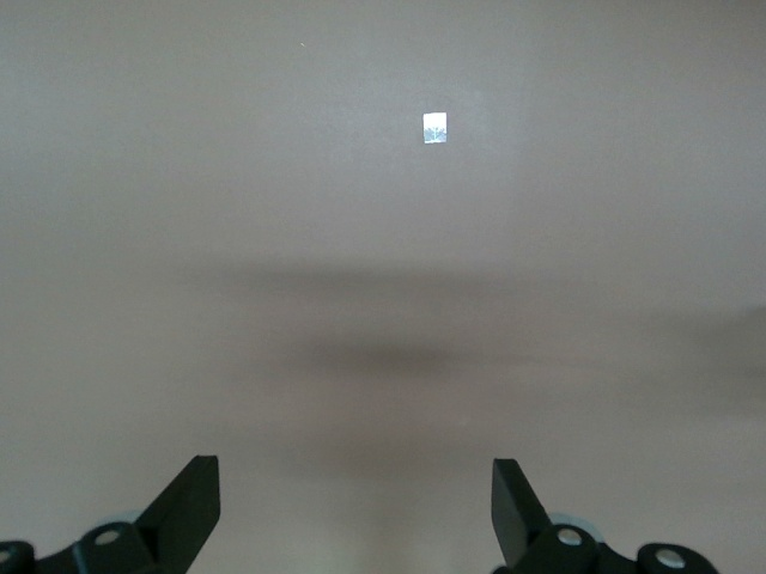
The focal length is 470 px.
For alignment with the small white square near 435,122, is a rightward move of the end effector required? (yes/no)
yes
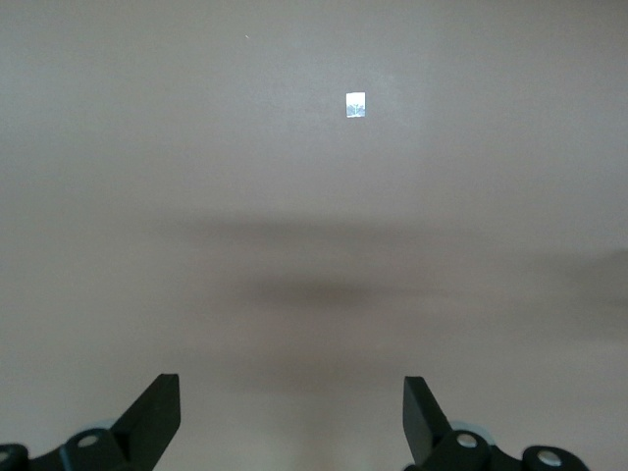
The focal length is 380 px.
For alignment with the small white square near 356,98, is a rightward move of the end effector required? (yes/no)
yes
